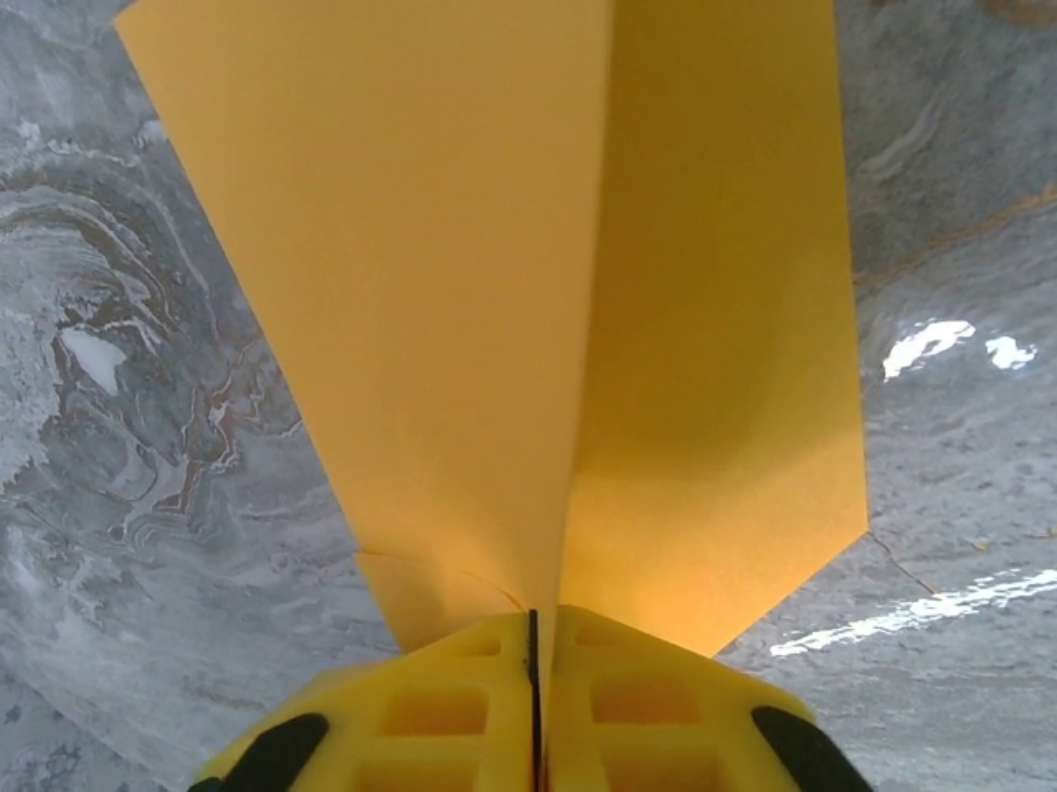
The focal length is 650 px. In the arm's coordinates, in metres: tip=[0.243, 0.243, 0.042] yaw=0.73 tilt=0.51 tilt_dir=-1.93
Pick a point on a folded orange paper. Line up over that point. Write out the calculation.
Folded orange paper: at (481, 281)
Spot straight below the gripper: (602, 516)
Gap right in the picture ≈ -0.022 m
Gap up in the picture ≈ 0.040 m
Picture right, in the arm's axes = (cos(yaw), sin(yaw)) = (cos(0.73), sin(0.73)) = (0.745, 0.667)
Picture up, in the arm's axes = (-sin(yaw), cos(yaw)) = (-0.667, 0.745)
Move = gap right · picture right + gap up · picture up = -0.022 · (0.745, 0.667) + 0.040 · (-0.667, 0.745) = (-0.043, 0.015) m
New position = tip + move = (0.243, 0.243) + (-0.043, 0.015) = (0.200, 0.258) m
Length of the move = √((-0.043)² + 0.015²) = 0.046 m
Lined up to begin with (within 0.02 m)? 0.046 ≥ 0.02, so no
